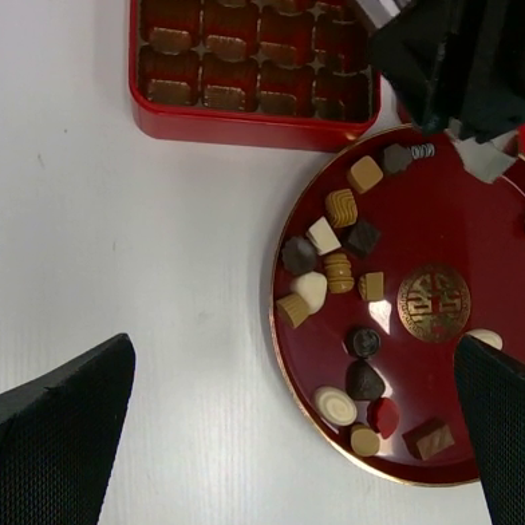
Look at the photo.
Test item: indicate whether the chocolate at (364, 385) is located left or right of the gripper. Right.
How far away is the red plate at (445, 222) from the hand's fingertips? 0.351 metres.
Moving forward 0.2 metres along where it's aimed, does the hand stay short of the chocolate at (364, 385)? No.
